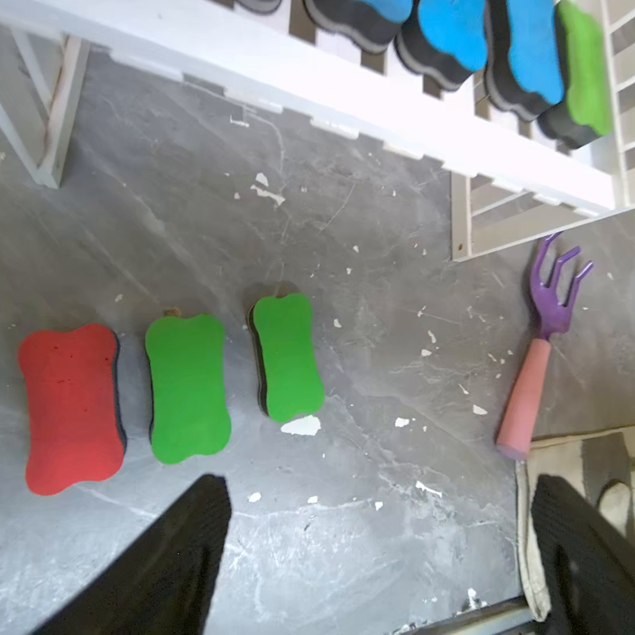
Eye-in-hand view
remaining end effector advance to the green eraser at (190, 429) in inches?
3.4 inches
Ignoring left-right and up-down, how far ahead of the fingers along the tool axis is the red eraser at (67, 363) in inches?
3.4 inches
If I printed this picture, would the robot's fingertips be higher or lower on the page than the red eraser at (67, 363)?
lower
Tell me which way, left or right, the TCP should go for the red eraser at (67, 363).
left
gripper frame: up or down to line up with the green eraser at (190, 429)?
down
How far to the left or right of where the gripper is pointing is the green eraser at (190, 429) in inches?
3.9 inches left
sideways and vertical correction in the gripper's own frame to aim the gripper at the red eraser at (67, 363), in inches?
5.8 inches left and 1.1 inches down
